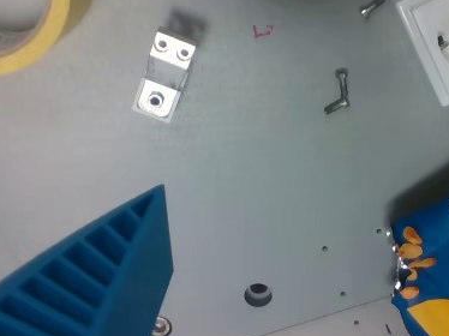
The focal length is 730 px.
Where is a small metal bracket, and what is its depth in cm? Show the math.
Location: (172, 53)
Endpoints: (146, 69), (185, 82)
Size in the image = √((185 − 146)² + (82 − 69)²) = 41 px
Actual size ≈ 2.2 cm
Distance = focal length × actual size ÷ size in the image = 730 × 2.2 ÷ 41 = 39.2 cm
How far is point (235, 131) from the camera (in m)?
0.440
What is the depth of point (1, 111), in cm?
43.2
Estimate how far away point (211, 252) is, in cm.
47.7
